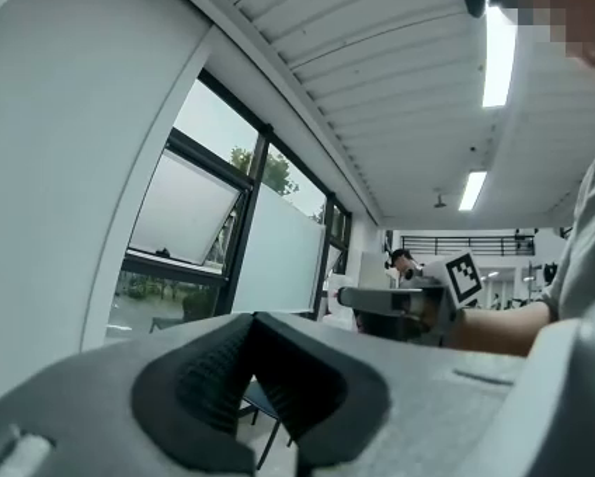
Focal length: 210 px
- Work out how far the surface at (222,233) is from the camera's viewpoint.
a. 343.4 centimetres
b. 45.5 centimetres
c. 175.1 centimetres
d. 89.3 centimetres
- c. 175.1 centimetres
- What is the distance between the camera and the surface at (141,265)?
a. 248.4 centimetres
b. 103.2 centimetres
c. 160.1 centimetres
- b. 103.2 centimetres
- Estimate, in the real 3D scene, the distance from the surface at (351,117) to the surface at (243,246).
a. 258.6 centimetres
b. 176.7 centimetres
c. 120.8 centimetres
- b. 176.7 centimetres
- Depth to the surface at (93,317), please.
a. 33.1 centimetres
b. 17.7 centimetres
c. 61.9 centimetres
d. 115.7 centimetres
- c. 61.9 centimetres
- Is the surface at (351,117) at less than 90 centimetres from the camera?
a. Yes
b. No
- b. No
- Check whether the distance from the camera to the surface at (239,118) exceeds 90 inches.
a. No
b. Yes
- a. No
